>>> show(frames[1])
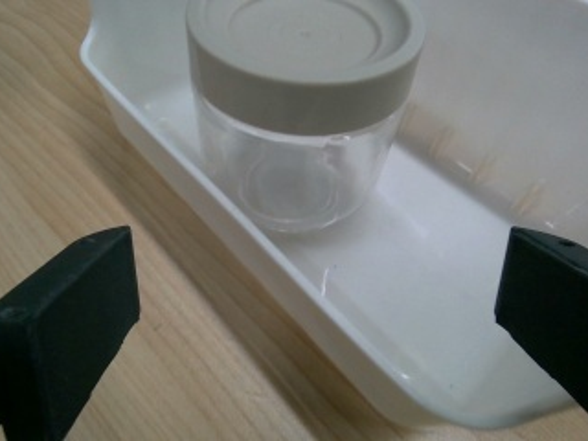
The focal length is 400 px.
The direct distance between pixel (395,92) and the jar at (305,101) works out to 30 mm.
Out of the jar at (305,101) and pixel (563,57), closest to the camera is the jar at (305,101).
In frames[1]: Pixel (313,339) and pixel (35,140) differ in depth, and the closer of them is pixel (313,339).
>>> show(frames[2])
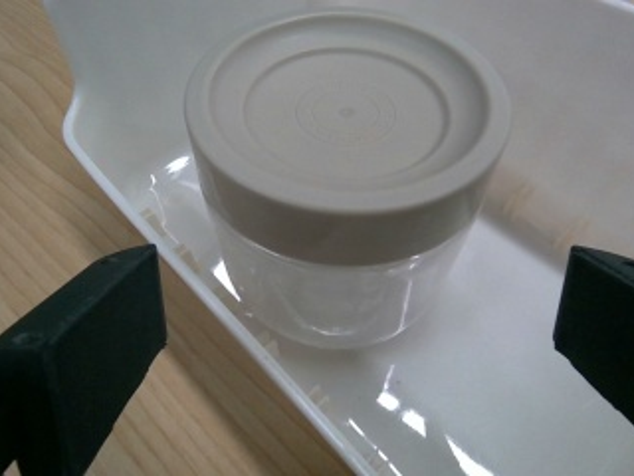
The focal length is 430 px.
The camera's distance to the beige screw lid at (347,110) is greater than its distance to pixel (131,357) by 30 mm.
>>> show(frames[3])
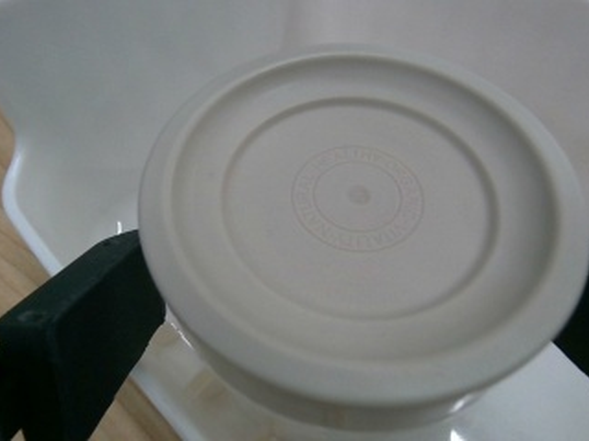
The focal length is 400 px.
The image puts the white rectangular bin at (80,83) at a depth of 134 mm.
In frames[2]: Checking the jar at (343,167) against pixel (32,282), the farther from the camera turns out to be pixel (32,282).
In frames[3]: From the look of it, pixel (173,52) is 154 mm from the camera.
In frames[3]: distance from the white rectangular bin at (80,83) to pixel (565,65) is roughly 153 mm
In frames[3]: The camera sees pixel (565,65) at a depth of 115 mm.
